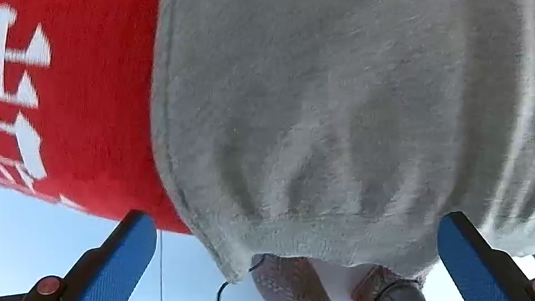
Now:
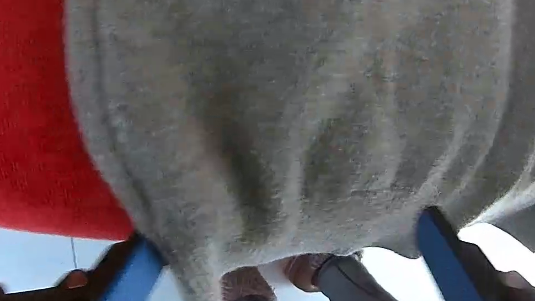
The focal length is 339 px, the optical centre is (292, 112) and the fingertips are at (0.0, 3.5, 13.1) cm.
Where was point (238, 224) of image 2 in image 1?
[243, 224]
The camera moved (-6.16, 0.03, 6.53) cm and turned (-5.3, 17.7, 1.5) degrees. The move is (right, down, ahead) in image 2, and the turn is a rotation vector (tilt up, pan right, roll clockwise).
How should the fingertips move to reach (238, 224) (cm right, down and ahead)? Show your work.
In image 1: (243, 224)
Lens distortion: small
Corrected for the turn = (243, 224) rotated by (5.3, -17.7, -1.5) degrees = (133, 202)
Shift in x = 133 − 238 = -105 px
Pixels from centre = 133 − 292 = -159 px
Depth = (focal length × move right − pixels from centre × move ahead) / shift = (339 × (-6.16) − (-159) × 6.53) / (-105) = (-2088.24 − (-1038.27)) / (-105) = -1049.97 / (-105) = 10.0 cm
Right of the camera ≈ -1.7 cm
Down from the camera ≈ 3.5 cm
From the fingertips = (right, down, depth) − fingertips = (-1.7, 3.5, 10.0) − (0.0, 3.5, 13.1) = (-1.7, 0.0, -3.1) cm
If I closed now, would that point be between the fingertips? maybe
